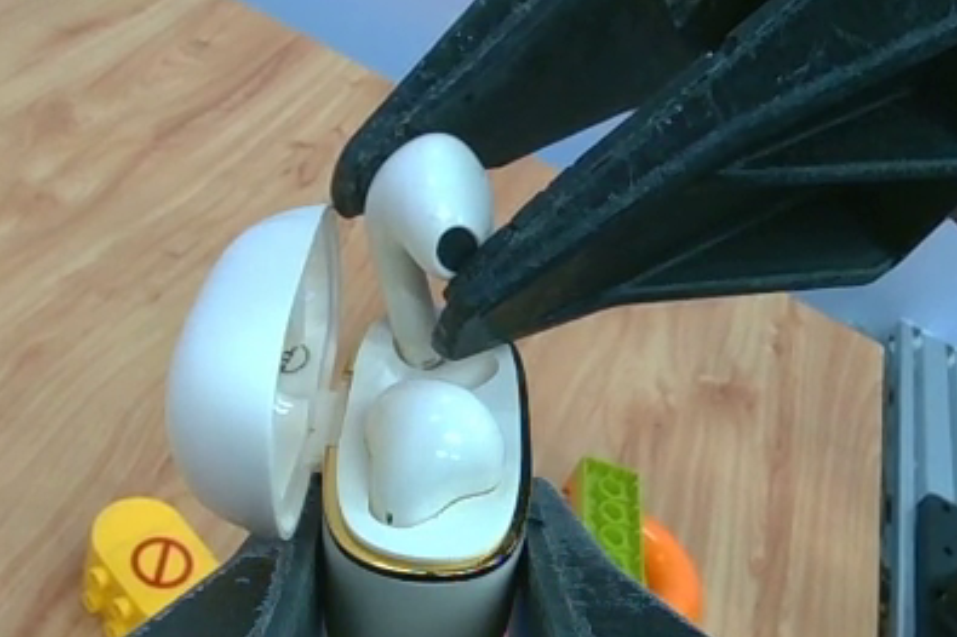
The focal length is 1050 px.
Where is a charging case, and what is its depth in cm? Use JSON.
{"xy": [262, 420], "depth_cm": 10.1}
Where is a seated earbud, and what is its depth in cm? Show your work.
Location: (434, 434)
Opposite edges: (369, 474), (490, 413)
Apparent size = √((490 - 369)² + (474 - 413)²) = 136 px
Actual size ≈ 1.4 cm
Depth = focal length × actual size / apparent size = 1050 × 1.4 / 136 = 10.8 cm
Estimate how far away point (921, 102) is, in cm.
13.4
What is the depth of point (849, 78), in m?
0.11
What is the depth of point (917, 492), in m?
0.68
